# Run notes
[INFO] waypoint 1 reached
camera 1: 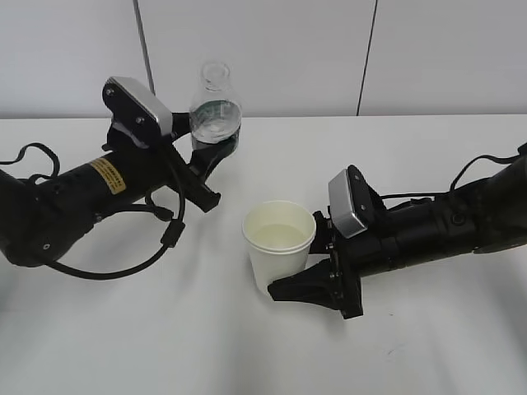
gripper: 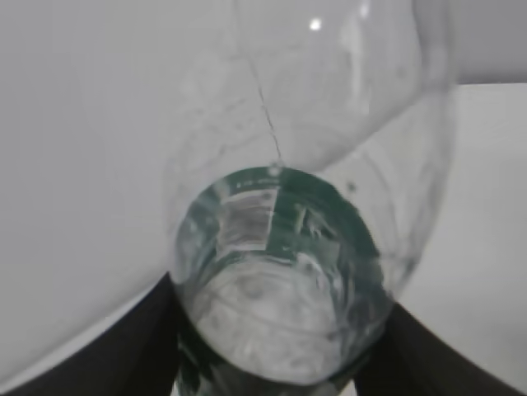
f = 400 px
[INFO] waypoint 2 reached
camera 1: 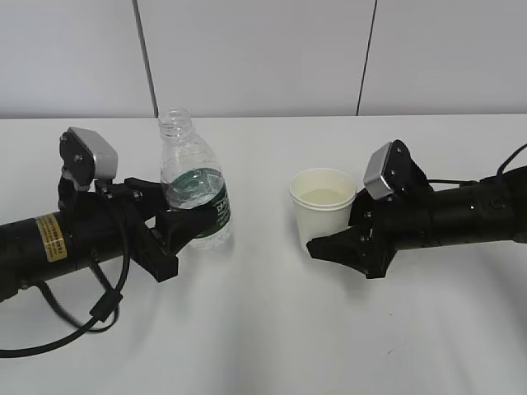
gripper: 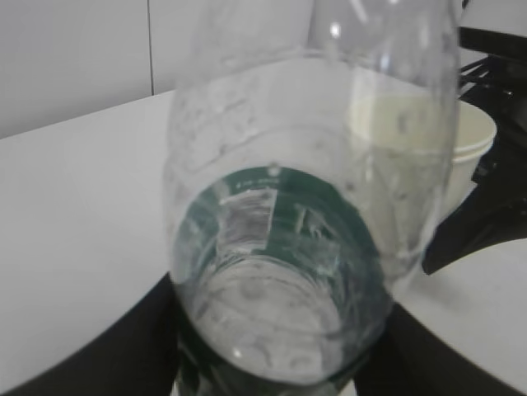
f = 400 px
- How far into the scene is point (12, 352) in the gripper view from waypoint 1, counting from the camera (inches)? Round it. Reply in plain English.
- Roughly 13 inches from the viewpoint.
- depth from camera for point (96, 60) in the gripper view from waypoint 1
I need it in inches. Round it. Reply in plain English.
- Estimated at 13 inches.
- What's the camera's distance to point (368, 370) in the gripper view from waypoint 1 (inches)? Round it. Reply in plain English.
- About 4 inches from the camera.
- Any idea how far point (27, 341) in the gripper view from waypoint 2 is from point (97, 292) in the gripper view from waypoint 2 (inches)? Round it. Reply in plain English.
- 2 inches or so.
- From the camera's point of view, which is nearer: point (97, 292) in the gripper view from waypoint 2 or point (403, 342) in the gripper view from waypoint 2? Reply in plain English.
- The closer one is point (403, 342) in the gripper view from waypoint 2.
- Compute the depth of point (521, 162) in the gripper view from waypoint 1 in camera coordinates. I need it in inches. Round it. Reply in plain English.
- 17 inches or so.
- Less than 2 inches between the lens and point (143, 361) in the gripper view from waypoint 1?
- No.
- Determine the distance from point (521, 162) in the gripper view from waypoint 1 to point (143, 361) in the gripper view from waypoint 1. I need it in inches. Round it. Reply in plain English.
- Approximately 18 inches.
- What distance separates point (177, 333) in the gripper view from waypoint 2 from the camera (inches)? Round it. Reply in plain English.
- 4 inches or so.
